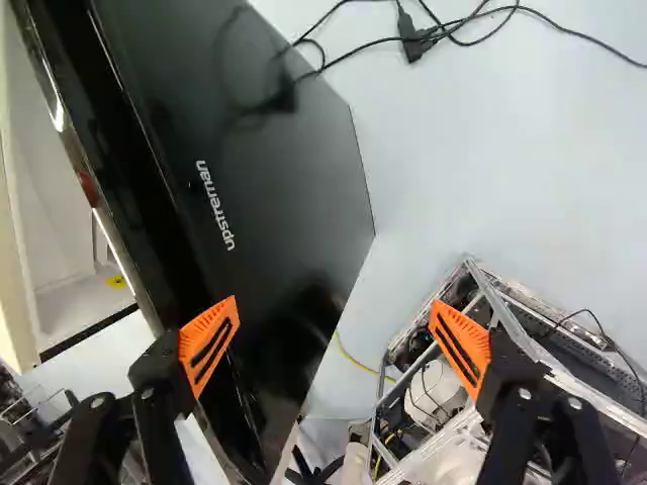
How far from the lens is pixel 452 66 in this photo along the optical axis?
703 mm

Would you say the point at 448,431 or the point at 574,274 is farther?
the point at 574,274

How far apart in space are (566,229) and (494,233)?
0.204m

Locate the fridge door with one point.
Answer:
(283, 182)

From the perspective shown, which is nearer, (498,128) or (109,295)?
(109,295)

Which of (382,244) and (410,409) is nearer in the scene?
(410,409)

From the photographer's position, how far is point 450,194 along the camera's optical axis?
805 mm

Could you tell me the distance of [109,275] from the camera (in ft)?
1.287

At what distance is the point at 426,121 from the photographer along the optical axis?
29.99 inches

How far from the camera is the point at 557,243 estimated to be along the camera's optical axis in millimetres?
766

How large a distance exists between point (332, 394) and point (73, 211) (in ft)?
4.158

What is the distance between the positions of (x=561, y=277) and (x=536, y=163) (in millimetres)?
387

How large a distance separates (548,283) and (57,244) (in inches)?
47.35

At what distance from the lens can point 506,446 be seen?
84 mm

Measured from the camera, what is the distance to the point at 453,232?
83.9cm

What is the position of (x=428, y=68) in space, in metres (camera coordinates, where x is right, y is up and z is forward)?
(0.285, 0.555, 0.721)

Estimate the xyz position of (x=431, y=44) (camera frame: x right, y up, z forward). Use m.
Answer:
(0.285, 0.606, 0.696)

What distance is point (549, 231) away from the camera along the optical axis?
0.763 metres
